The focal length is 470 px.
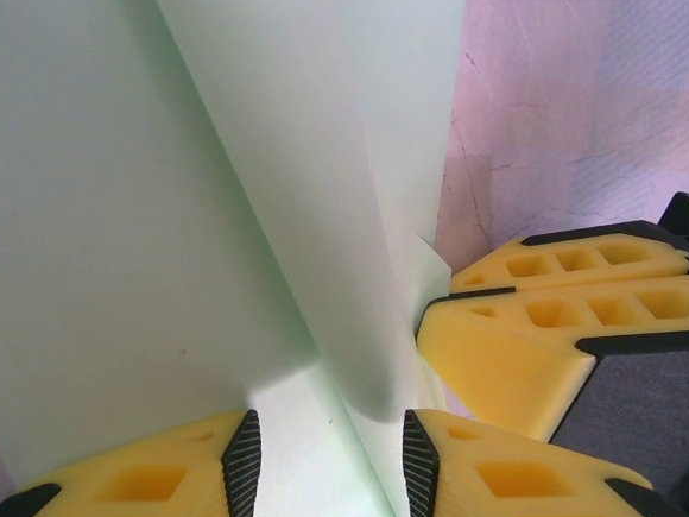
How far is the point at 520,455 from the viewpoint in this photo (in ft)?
0.230

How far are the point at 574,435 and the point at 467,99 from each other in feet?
0.258

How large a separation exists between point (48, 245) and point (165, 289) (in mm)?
18

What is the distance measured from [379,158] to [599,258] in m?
0.068

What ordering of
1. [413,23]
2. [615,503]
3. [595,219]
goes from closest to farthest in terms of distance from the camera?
[615,503], [413,23], [595,219]

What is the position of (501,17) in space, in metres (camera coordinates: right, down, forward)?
(0.037, -0.056, 0.109)

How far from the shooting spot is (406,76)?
0.091 meters

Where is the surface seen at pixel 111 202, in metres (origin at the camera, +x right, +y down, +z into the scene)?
(-0.031, -0.007, 0.060)

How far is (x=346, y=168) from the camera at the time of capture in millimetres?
85

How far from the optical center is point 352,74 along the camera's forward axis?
80mm

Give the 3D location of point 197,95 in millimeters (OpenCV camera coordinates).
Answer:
(-20, -23, 63)

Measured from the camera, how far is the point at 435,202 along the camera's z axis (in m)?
0.113

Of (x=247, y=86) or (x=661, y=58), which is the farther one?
(x=661, y=58)

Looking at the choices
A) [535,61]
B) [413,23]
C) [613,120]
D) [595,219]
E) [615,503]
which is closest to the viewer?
[615,503]

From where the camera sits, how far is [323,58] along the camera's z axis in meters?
0.075

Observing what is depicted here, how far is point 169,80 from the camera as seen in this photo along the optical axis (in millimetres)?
60

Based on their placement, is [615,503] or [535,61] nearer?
[615,503]

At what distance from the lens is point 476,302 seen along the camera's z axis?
0.114 m

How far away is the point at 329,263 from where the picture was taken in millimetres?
89

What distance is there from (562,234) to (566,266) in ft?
0.038

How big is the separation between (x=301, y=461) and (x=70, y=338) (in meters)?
0.066

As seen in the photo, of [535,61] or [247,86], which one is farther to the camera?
[535,61]

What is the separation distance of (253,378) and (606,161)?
173 millimetres
